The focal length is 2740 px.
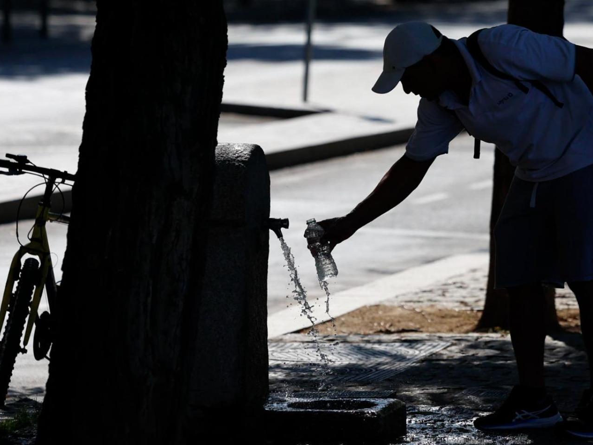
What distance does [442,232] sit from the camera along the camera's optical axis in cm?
2250

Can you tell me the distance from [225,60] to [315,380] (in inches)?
179

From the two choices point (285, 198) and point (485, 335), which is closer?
point (485, 335)

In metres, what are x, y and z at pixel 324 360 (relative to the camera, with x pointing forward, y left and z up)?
(12.77, -0.13, -0.64)

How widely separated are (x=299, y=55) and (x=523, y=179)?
147 ft

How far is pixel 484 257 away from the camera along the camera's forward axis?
19813mm

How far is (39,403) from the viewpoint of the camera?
482 inches

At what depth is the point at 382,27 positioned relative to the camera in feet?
242

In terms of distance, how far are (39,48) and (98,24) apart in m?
49.2

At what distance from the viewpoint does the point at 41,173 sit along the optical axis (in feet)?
38.4

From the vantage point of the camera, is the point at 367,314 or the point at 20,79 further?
the point at 20,79

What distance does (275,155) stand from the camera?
29.7 meters

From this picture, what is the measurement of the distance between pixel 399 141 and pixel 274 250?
12411 millimetres

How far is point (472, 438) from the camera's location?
9914 millimetres

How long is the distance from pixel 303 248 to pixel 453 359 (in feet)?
25.5

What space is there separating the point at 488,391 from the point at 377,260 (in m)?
8.49

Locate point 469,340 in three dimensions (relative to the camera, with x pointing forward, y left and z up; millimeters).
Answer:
(13836, -875, -595)

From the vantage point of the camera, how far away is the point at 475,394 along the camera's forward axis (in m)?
11.4

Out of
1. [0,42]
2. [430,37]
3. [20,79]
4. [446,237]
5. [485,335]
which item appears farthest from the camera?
[0,42]

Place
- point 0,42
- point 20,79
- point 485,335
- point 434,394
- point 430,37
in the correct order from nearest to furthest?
point 430,37 < point 434,394 < point 485,335 < point 20,79 < point 0,42

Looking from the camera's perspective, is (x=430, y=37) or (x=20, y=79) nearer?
(x=430, y=37)

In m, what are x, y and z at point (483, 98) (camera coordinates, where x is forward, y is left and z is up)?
(9.43, -0.64, 0.43)

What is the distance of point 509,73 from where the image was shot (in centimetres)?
939
